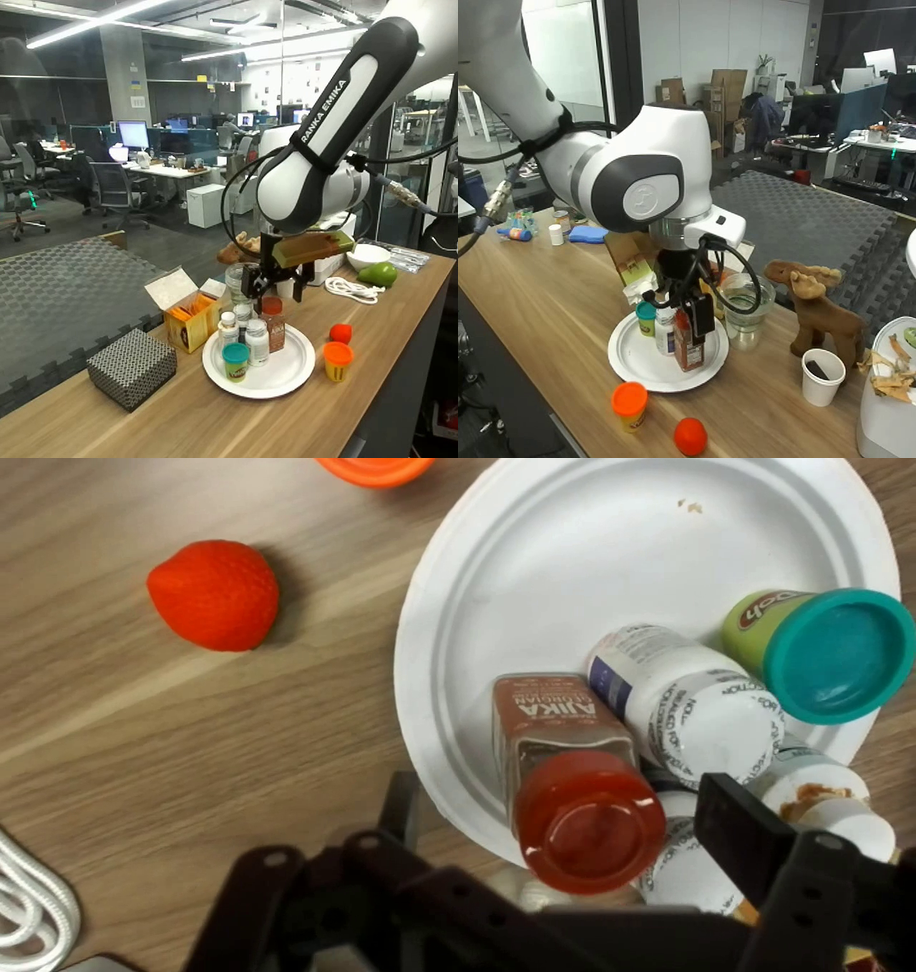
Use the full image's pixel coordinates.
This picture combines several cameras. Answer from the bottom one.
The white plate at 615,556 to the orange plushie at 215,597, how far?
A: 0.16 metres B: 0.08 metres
A
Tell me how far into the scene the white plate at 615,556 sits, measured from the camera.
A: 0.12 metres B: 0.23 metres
B
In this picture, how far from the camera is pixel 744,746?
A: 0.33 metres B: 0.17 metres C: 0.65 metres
B
